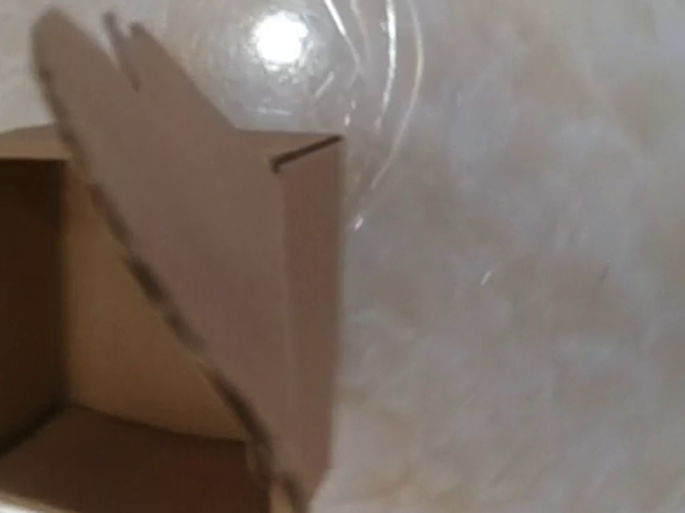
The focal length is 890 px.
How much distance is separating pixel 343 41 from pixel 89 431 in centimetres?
16.9

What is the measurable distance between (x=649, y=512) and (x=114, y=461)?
0.698 ft

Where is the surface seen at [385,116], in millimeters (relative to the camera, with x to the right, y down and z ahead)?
(16, -52, 327)

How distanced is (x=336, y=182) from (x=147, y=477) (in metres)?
0.124

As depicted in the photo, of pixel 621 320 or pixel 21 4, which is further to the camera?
pixel 621 320

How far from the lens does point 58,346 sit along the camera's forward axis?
31.1 centimetres

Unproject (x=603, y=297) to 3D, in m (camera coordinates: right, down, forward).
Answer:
(0.101, 0.016, 0.341)

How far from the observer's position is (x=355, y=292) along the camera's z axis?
0.327 m

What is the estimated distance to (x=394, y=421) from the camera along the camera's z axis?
331 mm

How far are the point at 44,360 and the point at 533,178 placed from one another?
0.631 feet

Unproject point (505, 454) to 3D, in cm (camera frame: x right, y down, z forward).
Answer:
(6.3, 7.6, 33.8)

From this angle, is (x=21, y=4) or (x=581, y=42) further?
(x=581, y=42)

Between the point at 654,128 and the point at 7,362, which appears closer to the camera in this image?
the point at 7,362

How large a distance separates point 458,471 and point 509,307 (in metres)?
0.065

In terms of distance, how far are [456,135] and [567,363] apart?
3.83 inches

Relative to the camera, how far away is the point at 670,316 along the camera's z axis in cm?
34.6

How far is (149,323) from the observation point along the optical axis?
315 millimetres

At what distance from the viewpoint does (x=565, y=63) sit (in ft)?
1.103

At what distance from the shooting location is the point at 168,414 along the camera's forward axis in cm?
31.6

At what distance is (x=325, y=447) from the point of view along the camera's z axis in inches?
12.72

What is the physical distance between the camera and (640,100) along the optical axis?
34.1 cm
